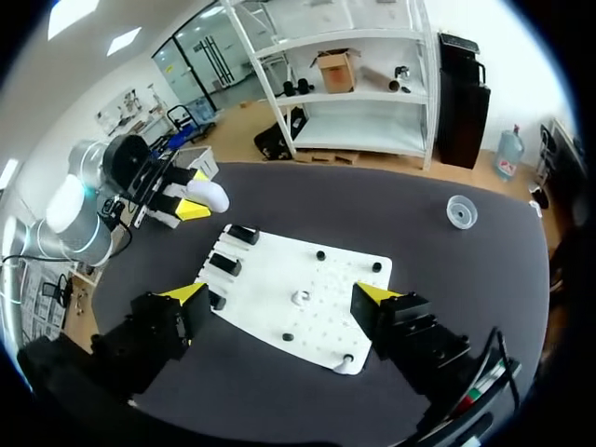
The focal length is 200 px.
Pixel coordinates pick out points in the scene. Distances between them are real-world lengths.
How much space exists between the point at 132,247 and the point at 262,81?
1.320m

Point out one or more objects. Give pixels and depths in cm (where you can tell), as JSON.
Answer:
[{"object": "case", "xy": [209, 195], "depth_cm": 21.1}, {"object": "small clear cup", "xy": [459, 211]}, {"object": "board", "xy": [270, 279], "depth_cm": 28.0}]

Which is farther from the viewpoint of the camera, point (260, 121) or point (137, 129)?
point (137, 129)

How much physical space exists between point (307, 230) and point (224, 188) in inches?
10.16

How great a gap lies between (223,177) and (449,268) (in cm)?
53.1

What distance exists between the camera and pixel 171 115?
3.142 meters

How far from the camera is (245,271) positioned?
0.988ft

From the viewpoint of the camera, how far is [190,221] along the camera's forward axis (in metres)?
0.438

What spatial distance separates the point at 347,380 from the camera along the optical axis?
166 mm

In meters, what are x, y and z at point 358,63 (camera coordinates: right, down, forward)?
(0.571, -1.224, 1.136)

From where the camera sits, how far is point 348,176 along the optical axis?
0.364m

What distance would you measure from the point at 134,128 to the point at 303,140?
12.408 ft

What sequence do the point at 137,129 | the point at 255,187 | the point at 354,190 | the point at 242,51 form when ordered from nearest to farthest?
the point at 354,190
the point at 255,187
the point at 242,51
the point at 137,129

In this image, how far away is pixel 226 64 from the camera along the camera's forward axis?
9.033 ft

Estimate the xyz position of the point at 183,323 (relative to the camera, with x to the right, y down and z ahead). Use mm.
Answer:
(-45, 47, 68)

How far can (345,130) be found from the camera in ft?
4.918

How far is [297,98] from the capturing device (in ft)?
3.946

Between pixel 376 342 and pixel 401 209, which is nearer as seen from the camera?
pixel 376 342
